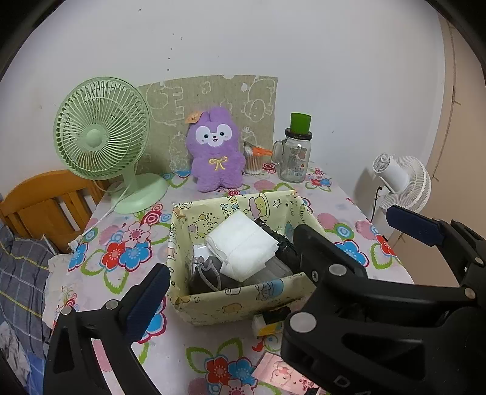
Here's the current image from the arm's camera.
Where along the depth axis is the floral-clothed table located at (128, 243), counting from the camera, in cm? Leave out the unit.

32.6

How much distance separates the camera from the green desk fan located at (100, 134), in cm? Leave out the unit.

23.2

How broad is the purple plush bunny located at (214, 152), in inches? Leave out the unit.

4.9

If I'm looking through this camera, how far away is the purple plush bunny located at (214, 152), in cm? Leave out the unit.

42.5

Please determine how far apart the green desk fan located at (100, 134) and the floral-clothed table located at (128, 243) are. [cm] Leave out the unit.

22.2

